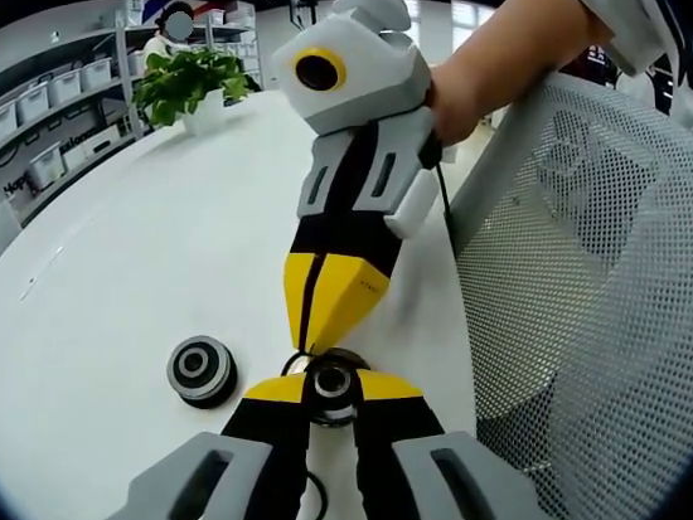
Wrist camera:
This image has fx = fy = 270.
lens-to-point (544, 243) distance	15 cm
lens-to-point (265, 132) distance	52 cm
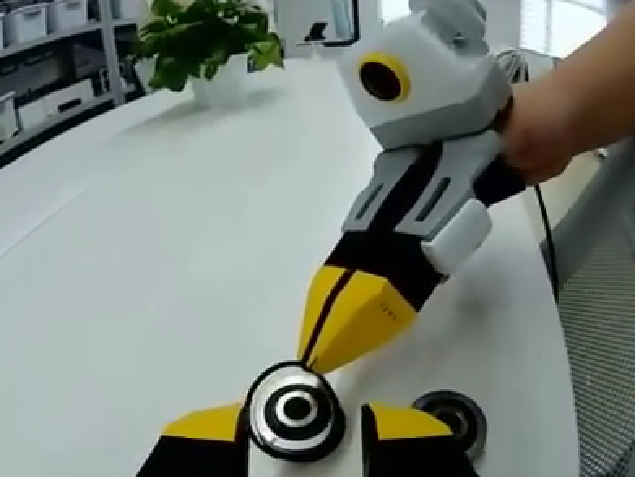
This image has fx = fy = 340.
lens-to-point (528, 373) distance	17 cm
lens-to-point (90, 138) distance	69 cm
